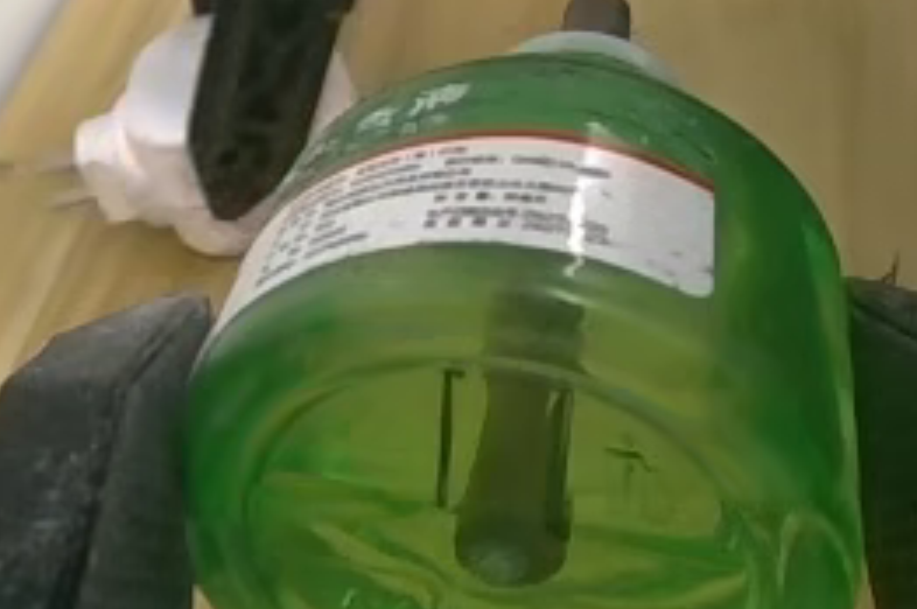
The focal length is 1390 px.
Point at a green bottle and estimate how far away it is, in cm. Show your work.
Location: (502, 204)
Endpoints: (194, 399), (848, 361)
Size in pixels = √((848 - 194)² + (399 - 361)²) = 655 px
Physical size ≈ 4.1 cm
Distance = focal length × physical size / size in pixels = 1390 × 4.1 / 655 = 8.7 cm
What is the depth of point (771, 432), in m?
0.079
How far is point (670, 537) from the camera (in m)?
0.085
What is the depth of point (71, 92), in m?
0.450
